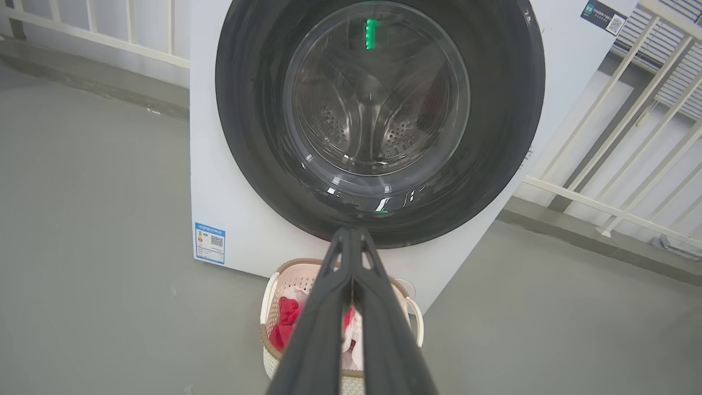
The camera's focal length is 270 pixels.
> Let me know whether the spot at pixel x=69, y=86 is farther from the camera than 50 centimeters. Write 1 for yes and 0 for no.
1
> depth from camera for the spot at pixel x=590, y=301
I need it in cm. Just the number.
106.9
> The spot at pixel x=420, y=72 vs the spot at pixel x=210, y=312, which is nearer the lens?
spot at pixel x=420, y=72
> Looking at this photo, is the spot at pixel x=111, y=62 or the spot at pixel x=308, y=130 farther from where the picture was taken?
spot at pixel x=111, y=62
